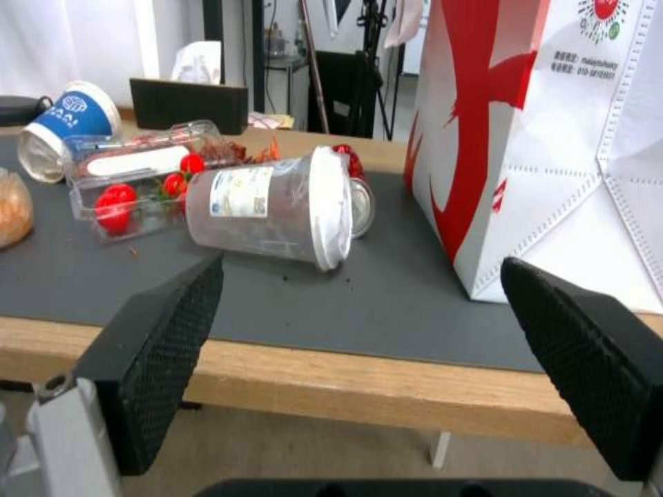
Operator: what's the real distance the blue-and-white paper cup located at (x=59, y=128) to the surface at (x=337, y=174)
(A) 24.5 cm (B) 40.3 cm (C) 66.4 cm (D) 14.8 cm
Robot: B
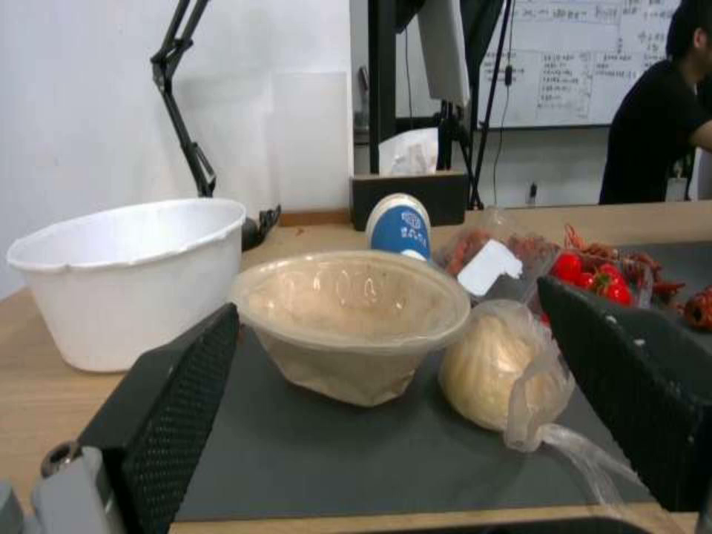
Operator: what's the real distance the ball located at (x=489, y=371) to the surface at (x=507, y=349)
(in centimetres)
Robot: 1.8 cm
